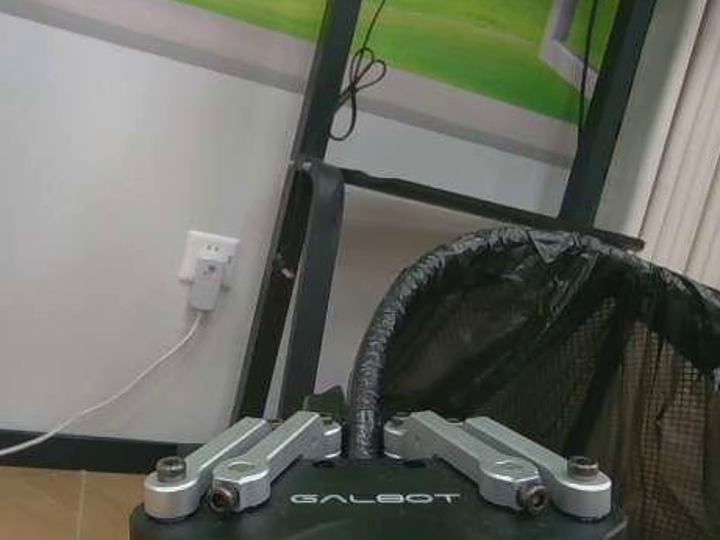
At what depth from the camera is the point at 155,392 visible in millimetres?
1027

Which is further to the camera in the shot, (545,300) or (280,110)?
(280,110)

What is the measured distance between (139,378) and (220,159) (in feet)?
1.276

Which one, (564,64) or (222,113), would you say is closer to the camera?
(222,113)

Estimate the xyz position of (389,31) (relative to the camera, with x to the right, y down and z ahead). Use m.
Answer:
(0.049, -0.402, 1.037)

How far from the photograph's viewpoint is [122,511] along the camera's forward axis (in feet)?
3.040

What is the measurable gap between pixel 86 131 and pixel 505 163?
736 millimetres

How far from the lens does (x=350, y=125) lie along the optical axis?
102.4cm

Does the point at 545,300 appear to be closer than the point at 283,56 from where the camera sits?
Yes

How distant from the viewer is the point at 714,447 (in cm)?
25.8

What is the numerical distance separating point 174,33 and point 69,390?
1.945 ft

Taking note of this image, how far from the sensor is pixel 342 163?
1062 mm

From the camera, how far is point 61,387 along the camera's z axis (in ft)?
3.181

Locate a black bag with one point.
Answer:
[572,334]

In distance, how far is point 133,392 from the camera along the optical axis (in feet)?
3.327

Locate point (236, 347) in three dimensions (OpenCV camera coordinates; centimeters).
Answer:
(-21.5, 13.5, 106.1)

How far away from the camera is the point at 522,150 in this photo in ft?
3.875

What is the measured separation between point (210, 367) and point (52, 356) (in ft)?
0.832
